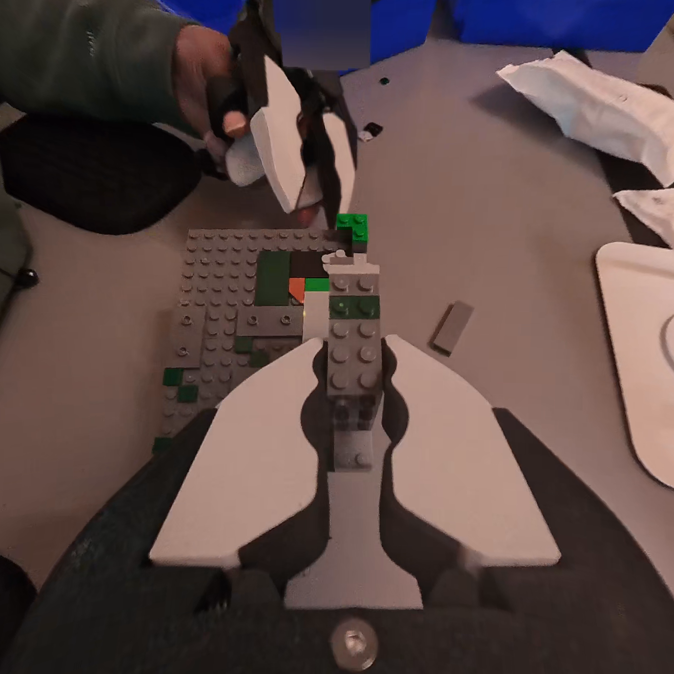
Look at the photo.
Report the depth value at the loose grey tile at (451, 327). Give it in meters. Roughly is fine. 0.31 meters
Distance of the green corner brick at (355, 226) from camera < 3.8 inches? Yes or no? No
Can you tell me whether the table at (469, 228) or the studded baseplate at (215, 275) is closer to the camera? The studded baseplate
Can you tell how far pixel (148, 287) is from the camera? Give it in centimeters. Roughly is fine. 32 centimeters
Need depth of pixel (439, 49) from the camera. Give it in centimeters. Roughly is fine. 54 centimeters
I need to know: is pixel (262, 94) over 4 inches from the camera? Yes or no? Yes
